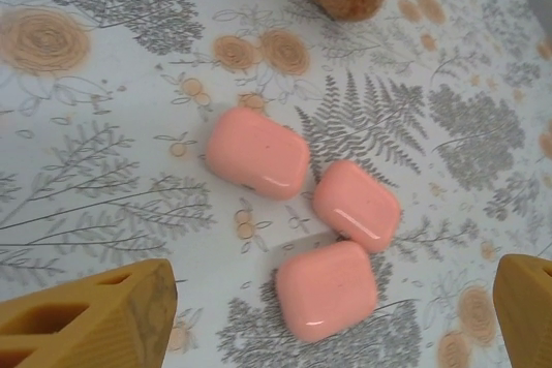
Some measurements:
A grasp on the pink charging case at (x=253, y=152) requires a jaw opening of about 4.1 centimetres.
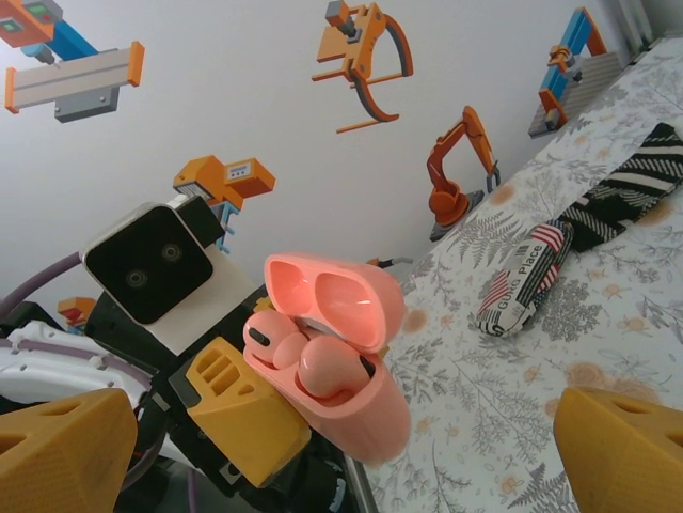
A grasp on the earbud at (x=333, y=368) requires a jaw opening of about 1.7 centimetres.
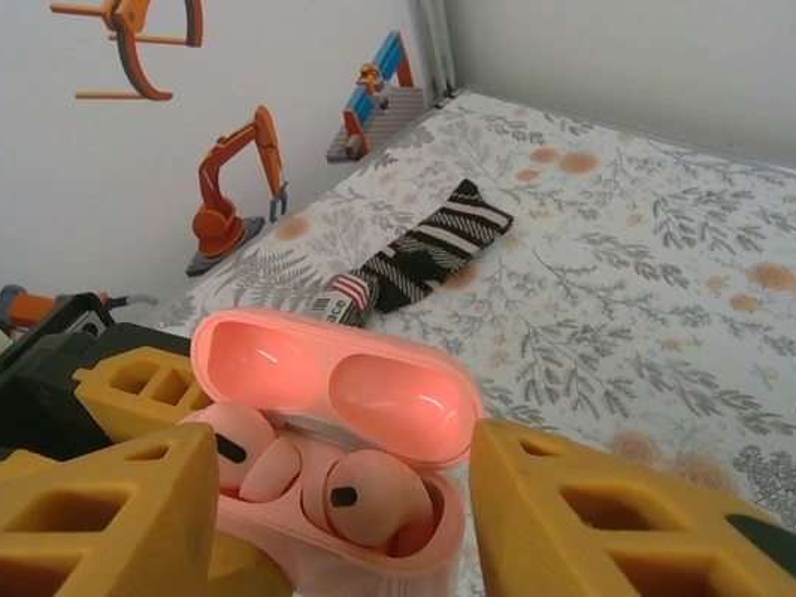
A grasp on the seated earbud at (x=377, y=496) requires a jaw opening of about 1.9 centimetres.
